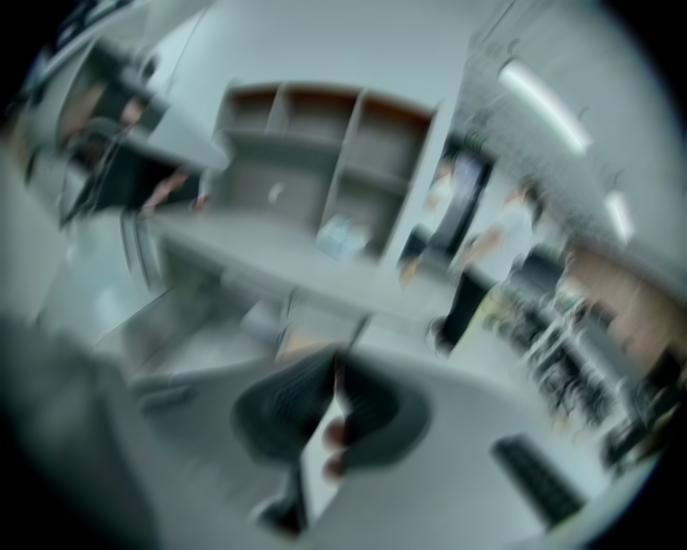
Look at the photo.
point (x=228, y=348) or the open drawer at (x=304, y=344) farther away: Point (x=228, y=348).
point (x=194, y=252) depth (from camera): 40 cm.
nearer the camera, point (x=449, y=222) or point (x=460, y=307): Point (x=460, y=307).
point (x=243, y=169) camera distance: 65 cm.
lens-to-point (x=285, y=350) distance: 45 cm.
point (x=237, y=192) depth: 71 cm.
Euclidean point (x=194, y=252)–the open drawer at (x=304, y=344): 46 cm.
